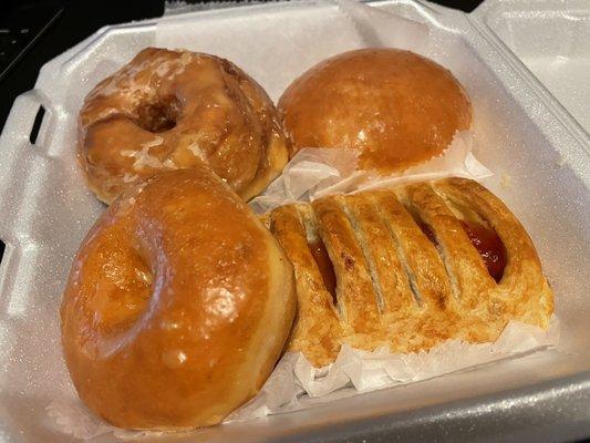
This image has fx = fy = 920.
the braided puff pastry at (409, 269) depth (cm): 37.3
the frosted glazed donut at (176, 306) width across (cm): 9.5
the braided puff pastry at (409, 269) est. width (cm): 6.7
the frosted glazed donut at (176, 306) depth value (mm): 325
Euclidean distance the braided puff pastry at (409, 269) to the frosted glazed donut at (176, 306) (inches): 4.0
